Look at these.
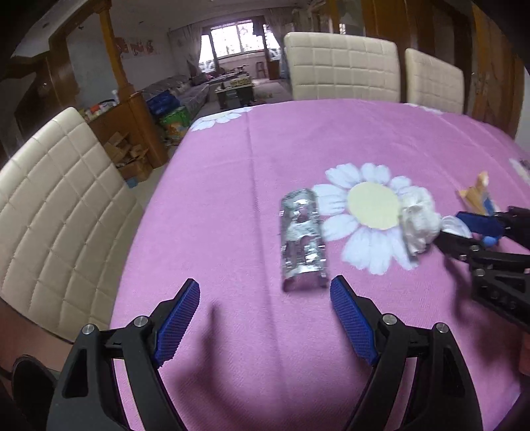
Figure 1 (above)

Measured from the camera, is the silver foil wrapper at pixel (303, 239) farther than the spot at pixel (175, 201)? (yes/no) no
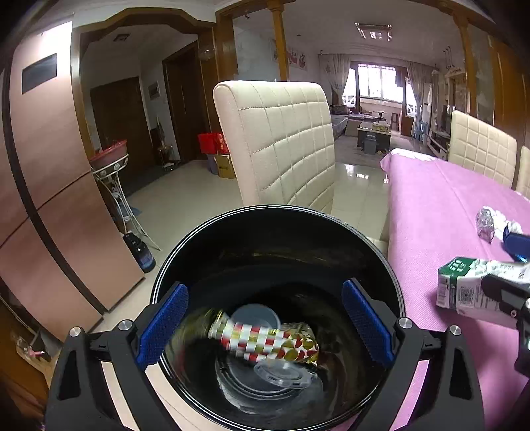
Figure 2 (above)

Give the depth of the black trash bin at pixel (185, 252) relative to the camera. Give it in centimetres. 18.5 centimeters
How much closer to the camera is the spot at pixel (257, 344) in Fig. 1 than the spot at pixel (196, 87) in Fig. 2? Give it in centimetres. 244.6 centimeters
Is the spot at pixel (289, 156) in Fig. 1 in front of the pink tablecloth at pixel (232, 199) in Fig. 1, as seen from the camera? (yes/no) no
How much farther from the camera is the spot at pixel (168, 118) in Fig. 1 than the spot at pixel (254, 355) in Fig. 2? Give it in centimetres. 175.1 centimeters
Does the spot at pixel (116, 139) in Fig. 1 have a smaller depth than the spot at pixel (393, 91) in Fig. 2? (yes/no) yes
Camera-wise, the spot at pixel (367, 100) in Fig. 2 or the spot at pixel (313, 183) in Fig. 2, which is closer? the spot at pixel (313, 183) in Fig. 2
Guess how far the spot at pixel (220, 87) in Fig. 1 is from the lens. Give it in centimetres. 274.4 centimeters
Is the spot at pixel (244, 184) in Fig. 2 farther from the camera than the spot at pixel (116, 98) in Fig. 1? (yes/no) no
